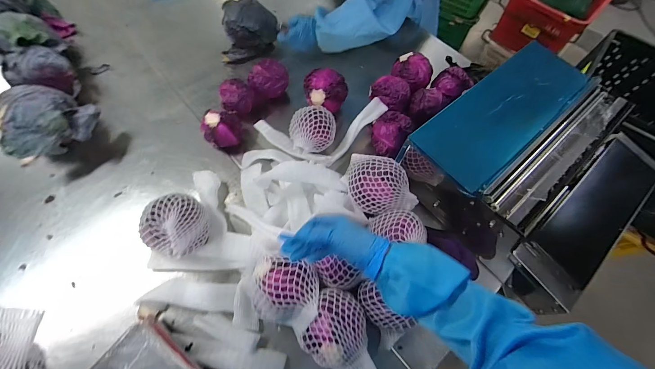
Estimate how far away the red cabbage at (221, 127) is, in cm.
72.1
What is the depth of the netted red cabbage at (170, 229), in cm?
56.5
